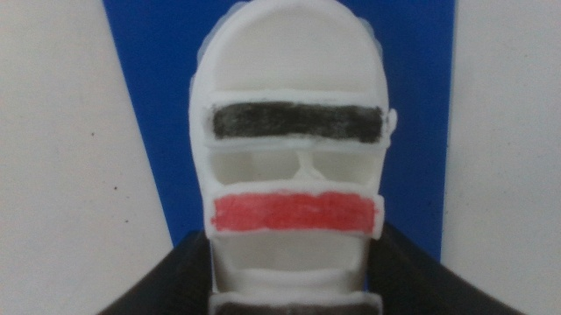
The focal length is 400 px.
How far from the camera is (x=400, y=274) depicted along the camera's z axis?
9.6 centimetres

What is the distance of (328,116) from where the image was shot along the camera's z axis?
0.092m

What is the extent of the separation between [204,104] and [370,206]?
0.047 m

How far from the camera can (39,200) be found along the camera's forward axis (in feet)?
0.450

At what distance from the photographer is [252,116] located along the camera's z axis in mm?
91

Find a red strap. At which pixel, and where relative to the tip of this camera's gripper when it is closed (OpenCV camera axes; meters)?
[295,213], offset (0.000, -0.019, -0.030)

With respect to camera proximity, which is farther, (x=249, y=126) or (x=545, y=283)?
(x=545, y=283)

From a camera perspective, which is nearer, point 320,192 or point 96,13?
point 320,192

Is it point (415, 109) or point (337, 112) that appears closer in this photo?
point (337, 112)

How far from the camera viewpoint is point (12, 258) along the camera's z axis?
0.147m

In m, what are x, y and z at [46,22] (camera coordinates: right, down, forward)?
(-0.066, -0.038, 0.112)

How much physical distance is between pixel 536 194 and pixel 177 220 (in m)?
0.139

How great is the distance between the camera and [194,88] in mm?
103

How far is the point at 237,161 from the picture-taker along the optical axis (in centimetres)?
9.4

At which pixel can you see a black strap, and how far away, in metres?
(297, 121), 0.091 metres

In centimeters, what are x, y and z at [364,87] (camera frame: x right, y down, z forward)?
(2.0, -1.7, 9.6)

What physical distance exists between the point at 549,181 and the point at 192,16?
0.145 meters

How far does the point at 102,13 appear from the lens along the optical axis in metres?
0.112

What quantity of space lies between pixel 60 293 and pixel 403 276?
132 mm
